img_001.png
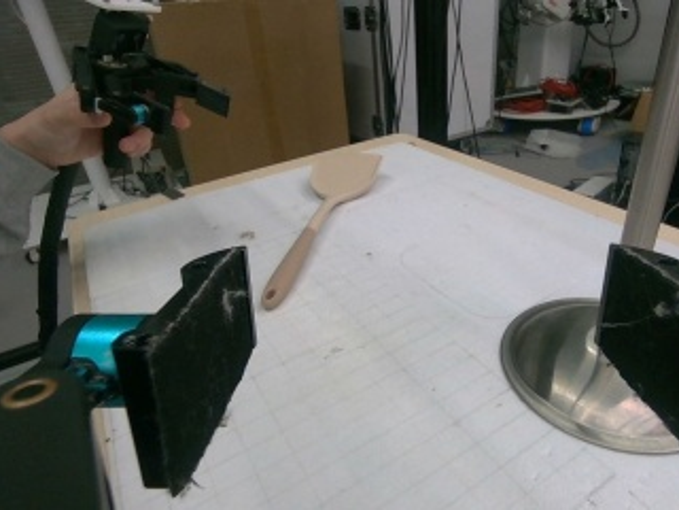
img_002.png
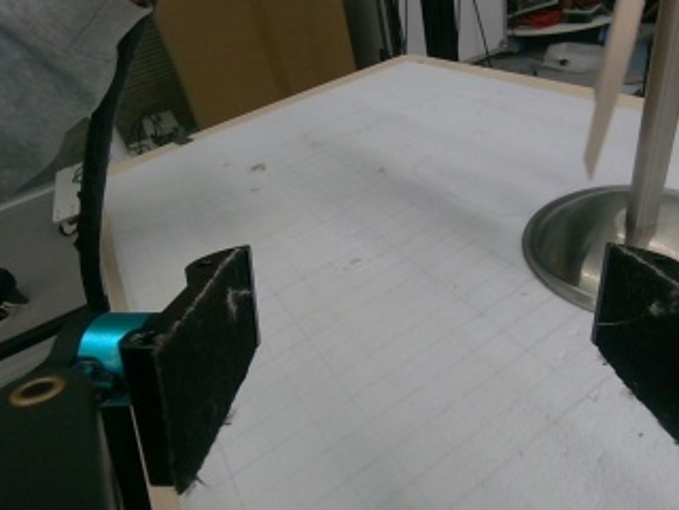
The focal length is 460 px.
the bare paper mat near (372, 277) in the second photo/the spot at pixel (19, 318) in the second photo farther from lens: The spot at pixel (19, 318) in the second photo
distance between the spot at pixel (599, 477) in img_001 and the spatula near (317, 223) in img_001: 38.0 cm
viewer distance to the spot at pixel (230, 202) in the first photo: 65.2 cm
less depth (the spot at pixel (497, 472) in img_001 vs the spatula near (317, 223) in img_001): The spot at pixel (497, 472) in img_001
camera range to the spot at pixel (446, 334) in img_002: 27.2 cm
